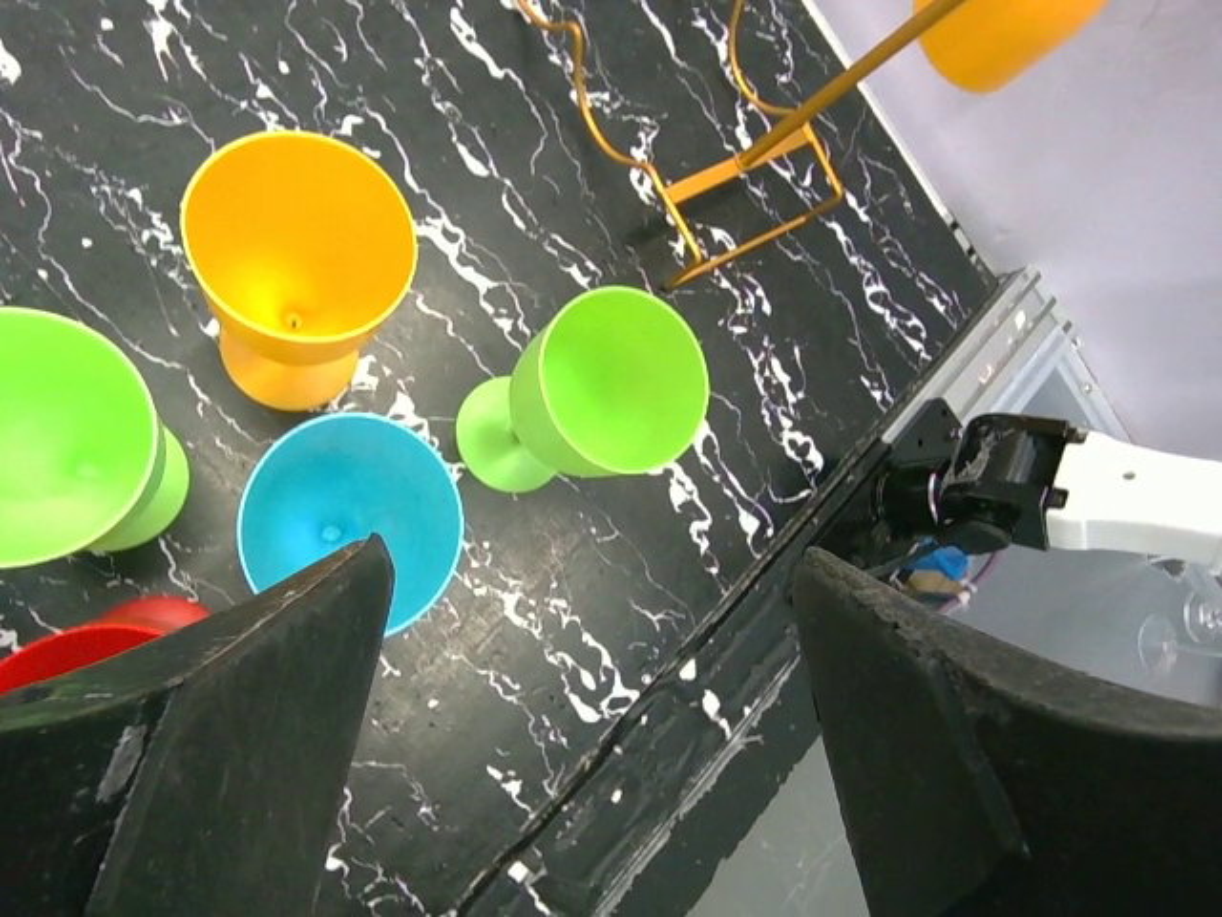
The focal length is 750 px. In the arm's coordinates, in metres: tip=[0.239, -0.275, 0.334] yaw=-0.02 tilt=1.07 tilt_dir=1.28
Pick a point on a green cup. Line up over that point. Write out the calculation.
Green cup: at (604, 396)
Going straight down, the gripper lands at: (358, 564)
Gap right in the image: about 0.107 m
Gap up in the image: about 0.089 m
Image right, in the arm's axes = (cos(yaw), sin(yaw)) = (cos(-0.02), sin(-0.02)) = (1.000, -0.020)
Image up, in the arm's axes = (-sin(yaw), cos(yaw)) = (0.020, 1.000)
Move = gap right * image right + gap up * image up = 0.107 * (1.000, -0.020) + 0.089 * (0.020, 1.000) = (0.109, 0.087) m
Goal = tip + move = (0.239, -0.275) + (0.109, 0.087) = (0.348, -0.188) m
Distance to move = sqrt(0.109^2 + 0.087^2) = 0.139 m
Already lined up (within 0.02 m)? 0.139 >= 0.02, so no
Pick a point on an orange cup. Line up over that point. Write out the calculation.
Orange cup: at (298, 234)
Going straight down, the gripper lands at: (358, 564)
Gap right in the image: about -0.049 m
Gap up in the image: about 0.143 m
Image right, in the arm's axes = (cos(yaw), sin(yaw)) = (cos(-0.02), sin(-0.02)) = (1.000, -0.020)
Image up, in the arm's axes = (-sin(yaw), cos(yaw)) = (0.020, 1.000)
Move = gap right * image right + gap up * image up = -0.049 * (1.000, -0.020) + 0.143 * (0.020, 1.000) = (-0.046, 0.144) m
Goal = tip + move = (0.239, -0.275) + (-0.046, 0.144) = (0.193, -0.131) m
Distance to move = sqrt((-0.046)^2 + 0.144^2) = 0.151 m
Already lined up (within 0.02 m)? 0.151 >= 0.02, so no
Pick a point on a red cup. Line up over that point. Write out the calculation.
Red cup: at (86, 644)
Going straight down, the gripper lands at: (358, 564)
Gap right in the image: about -0.107 m
Gap up in the image: about -0.028 m
Image right, in the arm's axes = (cos(yaw), sin(yaw)) = (cos(-0.02), sin(-0.02)) = (1.000, -0.020)
Image up, in the arm's axes = (-sin(yaw), cos(yaw)) = (0.020, 1.000)
Move = gap right * image right + gap up * image up = -0.107 * (1.000, -0.020) + (-0.028) * (0.020, 1.000) = (-0.108, -0.026) m
Goal = tip + move = (0.239, -0.275) + (-0.108, -0.026) = (0.131, -0.301) m
Distance to move = sqrt((-0.108)^2 + (-0.026)^2) = 0.111 m
Already lined up (within 0.02 m)? 0.111 >= 0.02, so no
